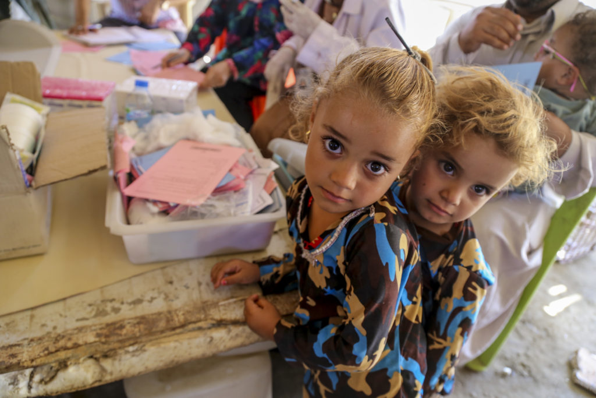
### Which is the more faraway one, the notebook at pixel (120,35) or the cardboard box at pixel (160,94)?
notebook

### What is the true 3D distance from the white beaded necklace at pixel (336,232) to the pink paper form at pixel (186,173)? In millimeters, please. Leave out the unit.
269

### I need to know which of the white beaded necklace and the pink paper form at pixel (186,173) is farther from the camera.
pink paper form

### Of pixel (2,191) and pixel (412,112), which one is farther from the camera?
pixel (2,191)

### Estimate how far from the lens pixel (389,59) is. In millimeters, please. Leave out the unit.
449

### What distance is pixel (442,247) from the camera at? In millimeters, please. Leave out the unit.
585

